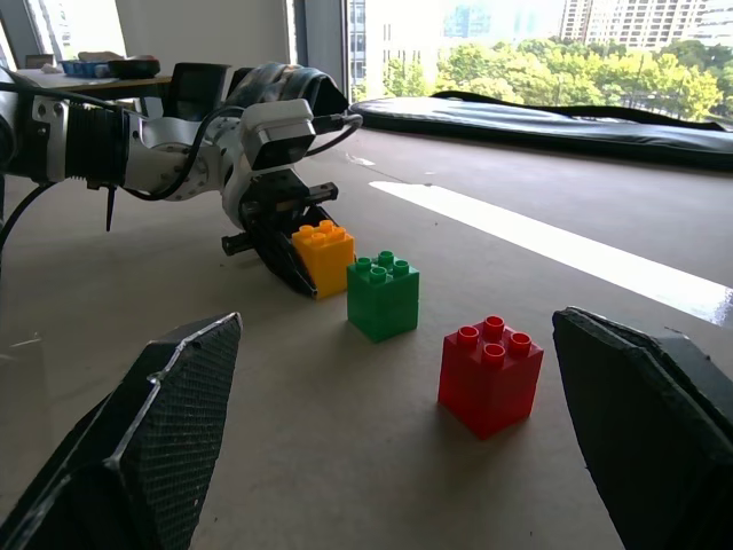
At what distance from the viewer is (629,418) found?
7.1 centimetres

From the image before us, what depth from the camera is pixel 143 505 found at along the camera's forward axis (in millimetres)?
61

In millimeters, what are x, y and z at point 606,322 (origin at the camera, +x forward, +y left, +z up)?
(85, -47, -9)

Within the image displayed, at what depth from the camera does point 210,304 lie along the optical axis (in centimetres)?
29.9

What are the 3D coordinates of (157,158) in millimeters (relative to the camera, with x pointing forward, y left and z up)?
(358, 158, 91)

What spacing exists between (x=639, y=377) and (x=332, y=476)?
141 millimetres

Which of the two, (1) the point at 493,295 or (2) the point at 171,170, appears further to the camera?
(2) the point at 171,170

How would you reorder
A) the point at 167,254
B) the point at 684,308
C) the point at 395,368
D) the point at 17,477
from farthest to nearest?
the point at 167,254
the point at 684,308
the point at 395,368
the point at 17,477

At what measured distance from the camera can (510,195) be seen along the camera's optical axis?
484 mm

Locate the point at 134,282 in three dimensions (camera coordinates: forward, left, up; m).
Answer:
(0.320, 0.158, -0.006)

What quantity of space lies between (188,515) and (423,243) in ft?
1.057

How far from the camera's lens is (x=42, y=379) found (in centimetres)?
23.4

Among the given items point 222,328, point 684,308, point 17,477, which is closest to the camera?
point 222,328

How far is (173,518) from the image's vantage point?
68mm

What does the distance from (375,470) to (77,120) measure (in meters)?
0.317

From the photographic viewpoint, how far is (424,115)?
76.6 centimetres

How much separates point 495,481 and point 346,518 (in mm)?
60

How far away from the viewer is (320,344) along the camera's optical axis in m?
0.261

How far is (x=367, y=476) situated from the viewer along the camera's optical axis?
182 millimetres

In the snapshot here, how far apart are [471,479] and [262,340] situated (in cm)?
13.7

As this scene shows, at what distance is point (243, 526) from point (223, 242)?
218mm

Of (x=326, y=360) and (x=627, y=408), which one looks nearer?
(x=627, y=408)
